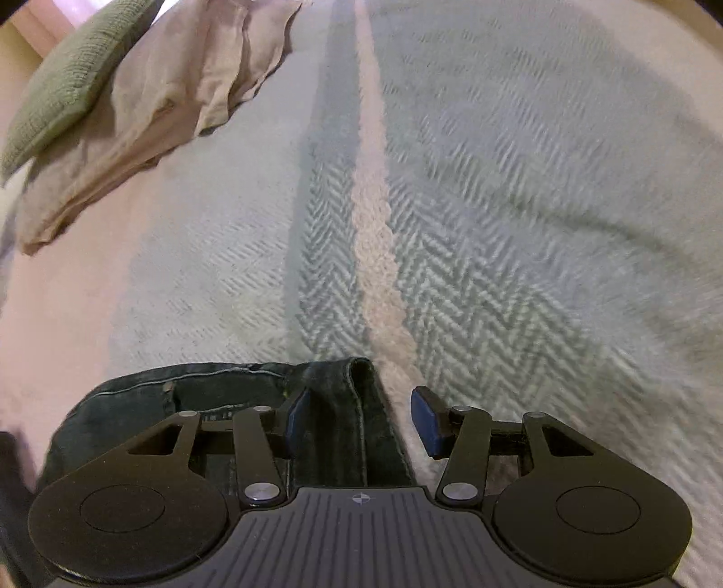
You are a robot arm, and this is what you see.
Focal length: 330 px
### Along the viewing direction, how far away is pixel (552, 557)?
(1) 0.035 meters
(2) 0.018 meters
(1)

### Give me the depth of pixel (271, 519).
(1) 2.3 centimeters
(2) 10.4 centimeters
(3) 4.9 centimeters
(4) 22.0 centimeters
(3)

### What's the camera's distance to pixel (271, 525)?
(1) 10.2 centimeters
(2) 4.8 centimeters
(2)

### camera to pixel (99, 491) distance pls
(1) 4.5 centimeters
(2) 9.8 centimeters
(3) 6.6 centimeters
(1)

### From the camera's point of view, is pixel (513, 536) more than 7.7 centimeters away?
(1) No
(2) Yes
(1)

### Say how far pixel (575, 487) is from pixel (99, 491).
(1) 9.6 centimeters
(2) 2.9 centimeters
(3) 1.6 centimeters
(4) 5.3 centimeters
(1)

